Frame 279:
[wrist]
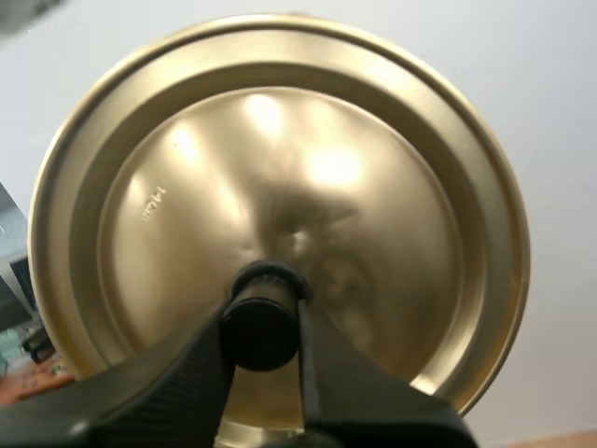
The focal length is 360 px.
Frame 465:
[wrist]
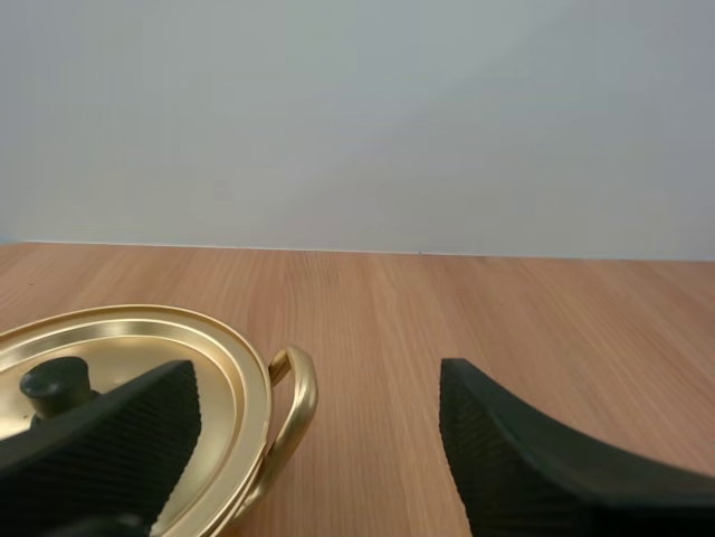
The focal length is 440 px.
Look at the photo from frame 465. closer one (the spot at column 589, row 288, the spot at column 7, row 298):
spot at column 7, row 298
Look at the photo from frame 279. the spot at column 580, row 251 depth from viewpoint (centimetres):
42.5
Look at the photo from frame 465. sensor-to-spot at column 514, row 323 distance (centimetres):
40.3
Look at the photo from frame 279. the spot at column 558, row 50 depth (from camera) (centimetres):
37.2
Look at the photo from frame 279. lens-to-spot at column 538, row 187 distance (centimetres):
40.4
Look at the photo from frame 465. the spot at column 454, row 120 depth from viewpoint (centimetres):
43.6
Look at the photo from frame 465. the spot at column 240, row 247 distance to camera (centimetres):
49.2
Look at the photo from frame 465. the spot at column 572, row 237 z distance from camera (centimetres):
51.8
